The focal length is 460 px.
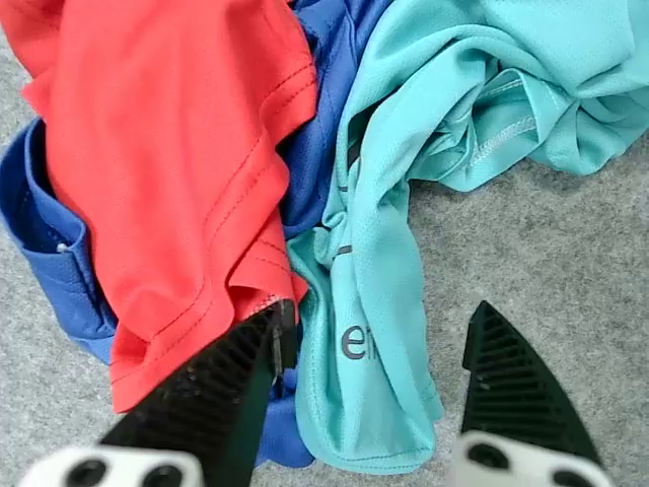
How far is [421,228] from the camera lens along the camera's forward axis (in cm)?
22.7

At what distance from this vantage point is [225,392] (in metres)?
0.095

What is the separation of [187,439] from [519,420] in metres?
0.060

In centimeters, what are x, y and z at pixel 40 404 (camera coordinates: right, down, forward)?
(-15.5, 9.5, 26.3)

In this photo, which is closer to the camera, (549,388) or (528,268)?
(549,388)

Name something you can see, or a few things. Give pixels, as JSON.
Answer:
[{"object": "teal shirt", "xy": [436, 133]}, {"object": "red shirt", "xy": [173, 152]}, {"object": "blue shirt", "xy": [51, 245]}]

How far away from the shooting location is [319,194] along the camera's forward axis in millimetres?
209

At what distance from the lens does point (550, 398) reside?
0.090 meters

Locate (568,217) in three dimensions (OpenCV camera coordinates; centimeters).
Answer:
(12.1, -0.9, 21.9)

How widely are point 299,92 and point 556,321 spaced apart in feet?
0.547

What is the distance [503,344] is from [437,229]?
0.123 metres

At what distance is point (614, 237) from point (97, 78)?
0.236m

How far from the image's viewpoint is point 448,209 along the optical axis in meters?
0.224

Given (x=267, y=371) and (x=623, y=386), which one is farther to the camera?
(x=623, y=386)

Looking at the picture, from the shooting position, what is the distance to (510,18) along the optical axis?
17.9 centimetres

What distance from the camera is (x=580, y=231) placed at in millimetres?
220

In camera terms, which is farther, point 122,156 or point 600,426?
point 600,426

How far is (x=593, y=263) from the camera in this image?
8.77 inches
